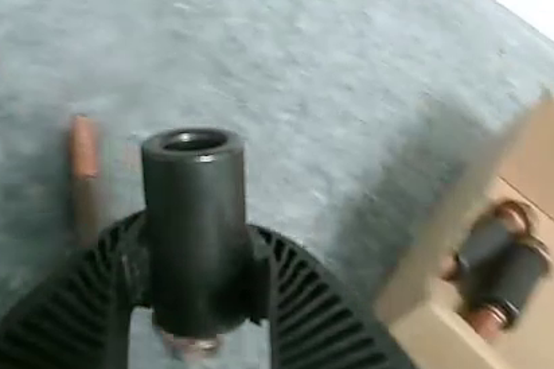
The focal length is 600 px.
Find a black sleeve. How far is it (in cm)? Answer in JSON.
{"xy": [192, 185], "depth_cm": 11.0}
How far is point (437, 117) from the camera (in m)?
0.316
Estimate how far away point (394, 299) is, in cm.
20.3
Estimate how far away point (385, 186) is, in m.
0.269
